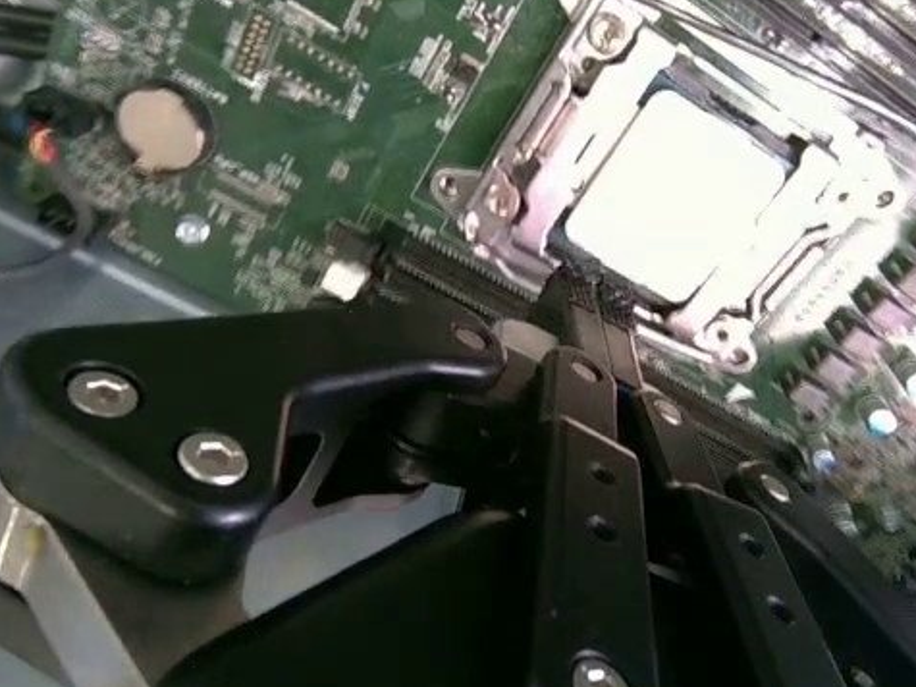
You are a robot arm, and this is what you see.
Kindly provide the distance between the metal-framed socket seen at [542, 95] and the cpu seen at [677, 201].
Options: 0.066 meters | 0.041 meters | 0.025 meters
0.041 meters
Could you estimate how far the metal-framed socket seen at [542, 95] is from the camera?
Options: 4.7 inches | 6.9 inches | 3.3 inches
6.9 inches
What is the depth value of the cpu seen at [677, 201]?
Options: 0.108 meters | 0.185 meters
0.185 meters
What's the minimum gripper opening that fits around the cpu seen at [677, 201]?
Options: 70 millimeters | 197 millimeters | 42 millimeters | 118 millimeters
42 millimeters
